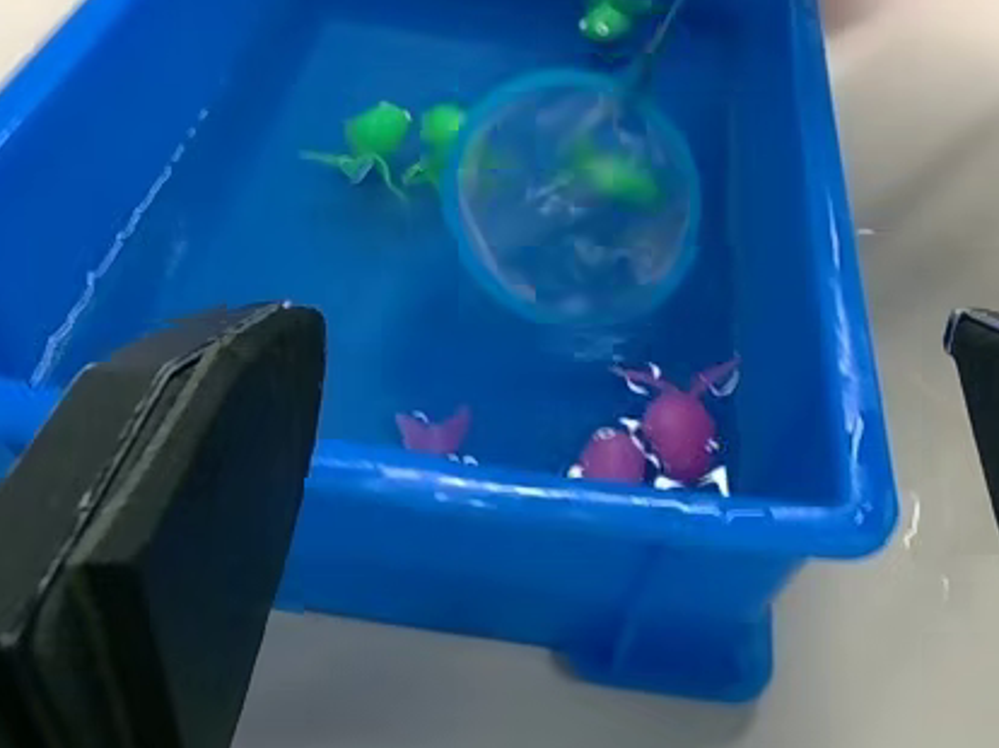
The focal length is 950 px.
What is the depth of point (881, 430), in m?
0.18
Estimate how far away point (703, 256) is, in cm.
28.1
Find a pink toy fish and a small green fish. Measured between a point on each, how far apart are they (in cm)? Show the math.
Pink toy fish: at (428, 430), depth ≈ 23.3 cm
Small green fish: at (609, 18), depth ≈ 35.9 cm
Gap in the image plane ≈ 14.4 cm
Depth gap = 35.9 - 23.3 = 12.6 cm
Straight-line distance = sqrt(gap in the image plane^2 + depth gap^2) = sqrt(14.4^2 + 12.6^2) = 19.1 cm
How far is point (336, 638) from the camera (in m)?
0.21
